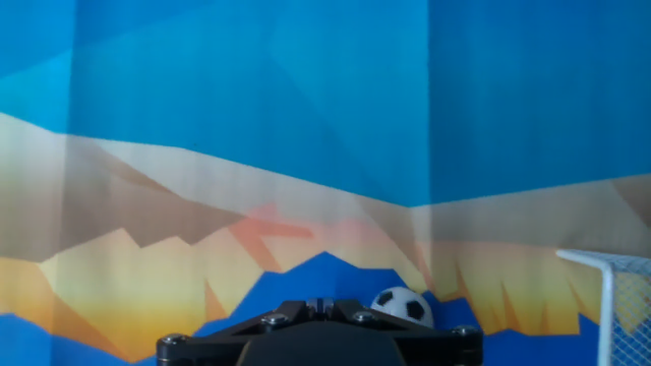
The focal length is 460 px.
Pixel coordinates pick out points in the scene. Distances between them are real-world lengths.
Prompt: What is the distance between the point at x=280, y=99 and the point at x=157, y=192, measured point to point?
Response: 98 millimeters

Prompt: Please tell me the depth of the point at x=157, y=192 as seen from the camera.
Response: 291 millimeters

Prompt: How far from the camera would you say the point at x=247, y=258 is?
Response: 285 millimeters

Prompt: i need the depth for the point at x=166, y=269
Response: 287 millimeters

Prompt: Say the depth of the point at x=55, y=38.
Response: 300 millimeters

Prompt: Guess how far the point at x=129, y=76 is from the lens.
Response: 296 millimeters

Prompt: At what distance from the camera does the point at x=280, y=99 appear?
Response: 291 millimeters

